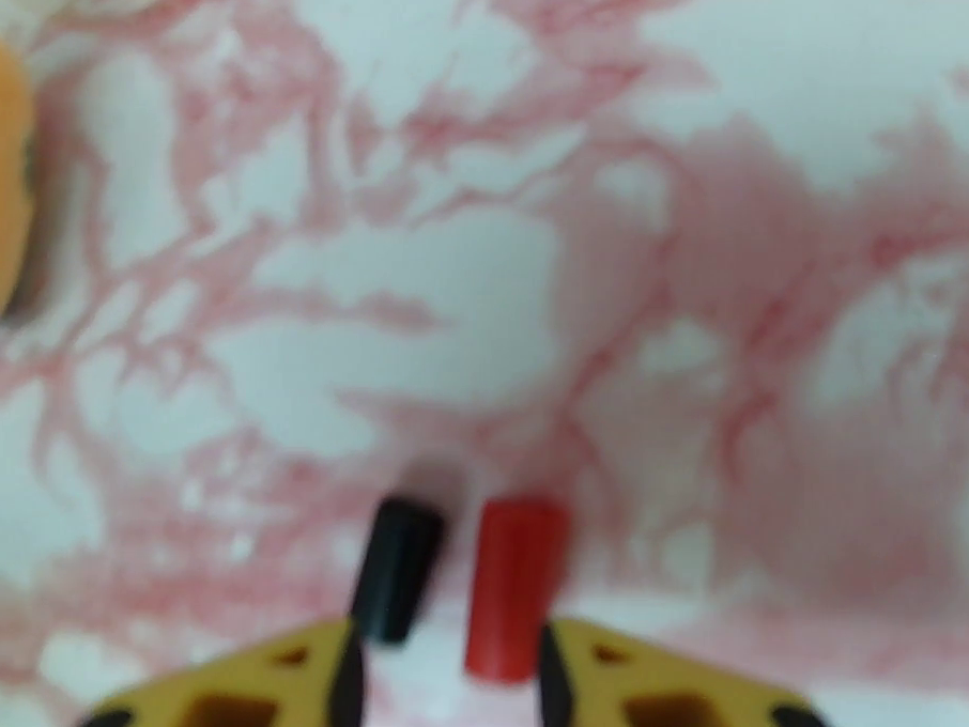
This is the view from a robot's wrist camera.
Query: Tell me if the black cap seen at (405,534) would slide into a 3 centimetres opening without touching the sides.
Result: yes
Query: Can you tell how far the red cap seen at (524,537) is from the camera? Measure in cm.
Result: Approximately 13.0 centimetres.
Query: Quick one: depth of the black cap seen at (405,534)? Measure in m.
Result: About 0.138 metres.
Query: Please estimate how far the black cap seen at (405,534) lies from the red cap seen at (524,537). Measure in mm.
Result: Close to 24 millimetres.
